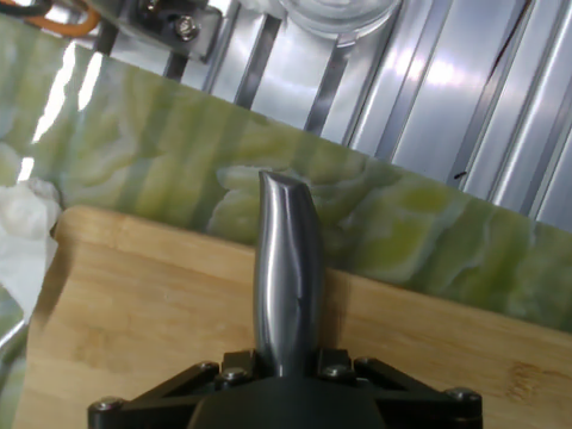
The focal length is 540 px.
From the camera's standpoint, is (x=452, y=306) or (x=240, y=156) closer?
(x=452, y=306)

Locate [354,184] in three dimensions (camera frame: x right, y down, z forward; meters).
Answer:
(0.036, -0.016, 0.282)

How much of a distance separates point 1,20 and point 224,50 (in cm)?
12.0

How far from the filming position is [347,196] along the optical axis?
28.2 cm

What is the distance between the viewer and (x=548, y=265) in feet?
0.91

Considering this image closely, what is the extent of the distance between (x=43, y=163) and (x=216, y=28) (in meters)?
0.12

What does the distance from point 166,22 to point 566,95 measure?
0.21m

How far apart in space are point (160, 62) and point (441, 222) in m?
0.17

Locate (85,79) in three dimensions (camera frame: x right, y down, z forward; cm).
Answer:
(-10.7, -7.2, 28.9)

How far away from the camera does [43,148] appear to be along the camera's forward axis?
0.956 ft

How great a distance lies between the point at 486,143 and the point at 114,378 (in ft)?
0.74

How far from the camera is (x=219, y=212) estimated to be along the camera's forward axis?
28.7 centimetres

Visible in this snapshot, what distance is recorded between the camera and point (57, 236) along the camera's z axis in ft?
0.90

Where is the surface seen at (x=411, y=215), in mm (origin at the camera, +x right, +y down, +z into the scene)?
(66, 0, 281)

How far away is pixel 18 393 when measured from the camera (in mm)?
294

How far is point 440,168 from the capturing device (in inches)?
11.08

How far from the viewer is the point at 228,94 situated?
0.29m

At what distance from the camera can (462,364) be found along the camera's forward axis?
0.868 feet
